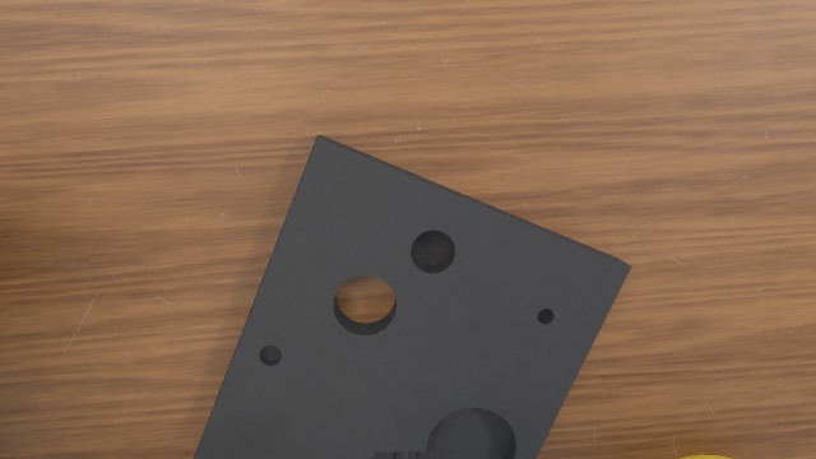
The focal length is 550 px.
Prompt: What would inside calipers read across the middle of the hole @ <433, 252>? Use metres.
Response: 0.013

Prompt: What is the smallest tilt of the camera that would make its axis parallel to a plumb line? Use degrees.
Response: 11

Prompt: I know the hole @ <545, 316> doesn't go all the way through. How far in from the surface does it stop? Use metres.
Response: 0.005

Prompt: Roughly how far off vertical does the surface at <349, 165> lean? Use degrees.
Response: 90

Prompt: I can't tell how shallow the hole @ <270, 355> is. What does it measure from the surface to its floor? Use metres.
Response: 0.004

